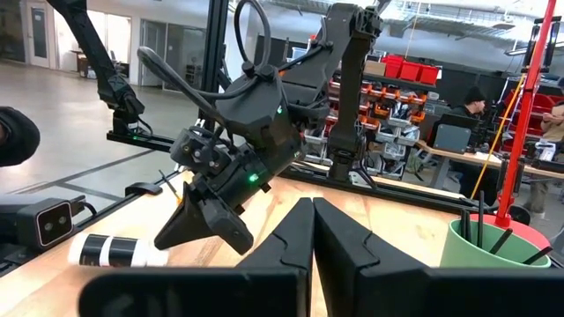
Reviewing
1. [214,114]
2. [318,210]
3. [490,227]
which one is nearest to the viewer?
[318,210]

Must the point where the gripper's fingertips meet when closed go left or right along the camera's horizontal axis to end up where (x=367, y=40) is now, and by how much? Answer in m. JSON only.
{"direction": "right", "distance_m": 0.139}

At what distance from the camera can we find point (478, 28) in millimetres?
3724

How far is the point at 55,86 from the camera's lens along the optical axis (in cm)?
459.9

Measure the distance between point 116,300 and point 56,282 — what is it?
1.162 ft

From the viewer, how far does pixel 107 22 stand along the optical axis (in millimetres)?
4348

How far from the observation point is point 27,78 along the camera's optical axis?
175.88 inches

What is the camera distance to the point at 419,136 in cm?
206.4

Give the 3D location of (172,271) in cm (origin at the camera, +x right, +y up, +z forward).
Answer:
(-1.4, -1.4, 3.5)

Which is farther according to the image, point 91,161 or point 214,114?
point 91,161

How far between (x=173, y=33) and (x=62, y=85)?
2087 millimetres

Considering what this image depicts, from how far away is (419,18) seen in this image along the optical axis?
3.842 metres

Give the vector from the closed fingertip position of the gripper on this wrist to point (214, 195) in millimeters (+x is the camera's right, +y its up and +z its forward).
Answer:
(-82, -19, 186)

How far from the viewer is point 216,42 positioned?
0.658 meters

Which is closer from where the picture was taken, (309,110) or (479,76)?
(309,110)

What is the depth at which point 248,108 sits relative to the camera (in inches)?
10.63

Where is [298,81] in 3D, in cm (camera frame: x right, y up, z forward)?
(1.9, 9.8, 35.7)

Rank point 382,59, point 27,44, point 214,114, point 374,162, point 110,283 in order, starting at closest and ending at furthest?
point 110,283
point 214,114
point 382,59
point 374,162
point 27,44

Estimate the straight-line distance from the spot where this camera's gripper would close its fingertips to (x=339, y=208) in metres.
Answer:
0.507

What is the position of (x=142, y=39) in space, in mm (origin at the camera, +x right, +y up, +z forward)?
(-2204, 1882, 4419)

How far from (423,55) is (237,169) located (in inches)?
174.94

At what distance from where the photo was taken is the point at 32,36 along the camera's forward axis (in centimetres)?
449.8

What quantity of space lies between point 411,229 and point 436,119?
169.2cm

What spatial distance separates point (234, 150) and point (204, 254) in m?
0.161

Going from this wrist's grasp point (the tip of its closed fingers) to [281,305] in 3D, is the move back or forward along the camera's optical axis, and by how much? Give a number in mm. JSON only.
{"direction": "back", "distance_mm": 74}

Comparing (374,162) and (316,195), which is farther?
(374,162)

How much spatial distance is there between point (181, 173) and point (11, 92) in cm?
518.3
